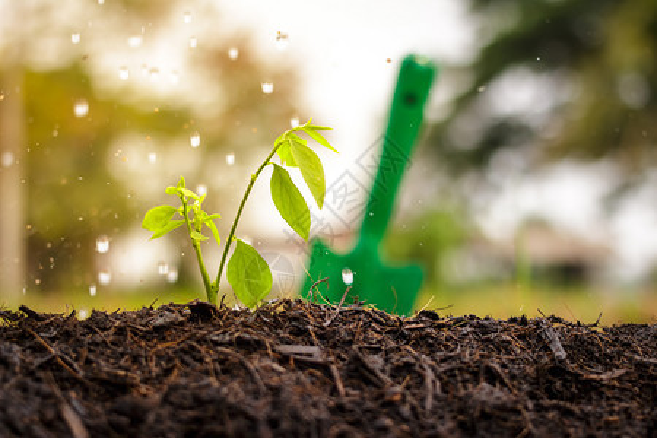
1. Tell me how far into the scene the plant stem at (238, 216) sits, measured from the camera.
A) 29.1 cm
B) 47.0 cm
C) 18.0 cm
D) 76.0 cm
B
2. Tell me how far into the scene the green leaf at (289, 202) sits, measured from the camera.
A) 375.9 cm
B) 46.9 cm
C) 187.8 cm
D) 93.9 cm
B
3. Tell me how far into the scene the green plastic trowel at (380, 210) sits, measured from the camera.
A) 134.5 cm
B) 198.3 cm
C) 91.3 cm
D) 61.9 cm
D
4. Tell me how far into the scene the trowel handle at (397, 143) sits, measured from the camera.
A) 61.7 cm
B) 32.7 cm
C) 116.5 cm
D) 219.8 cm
A
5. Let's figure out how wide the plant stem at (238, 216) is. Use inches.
0.1 in
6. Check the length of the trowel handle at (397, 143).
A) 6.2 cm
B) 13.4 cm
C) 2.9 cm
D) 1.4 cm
B
